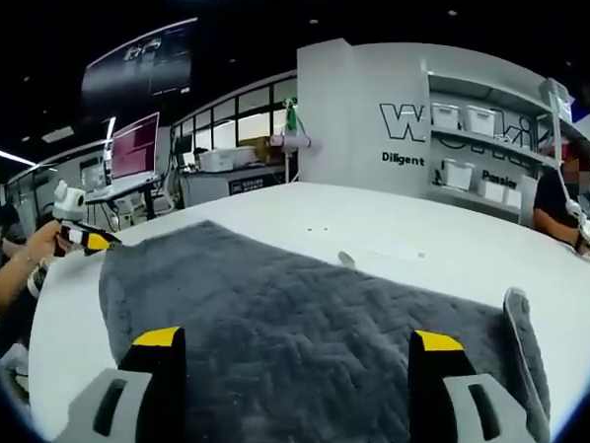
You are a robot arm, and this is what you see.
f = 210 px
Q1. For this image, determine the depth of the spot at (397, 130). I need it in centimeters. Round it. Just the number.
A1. 215

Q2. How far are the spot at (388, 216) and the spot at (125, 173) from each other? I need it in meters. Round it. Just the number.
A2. 0.97

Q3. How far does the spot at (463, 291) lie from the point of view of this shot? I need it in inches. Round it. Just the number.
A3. 8

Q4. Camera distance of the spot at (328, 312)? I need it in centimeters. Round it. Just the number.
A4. 20

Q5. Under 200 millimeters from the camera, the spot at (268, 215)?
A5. no

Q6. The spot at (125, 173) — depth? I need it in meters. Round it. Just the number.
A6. 0.63

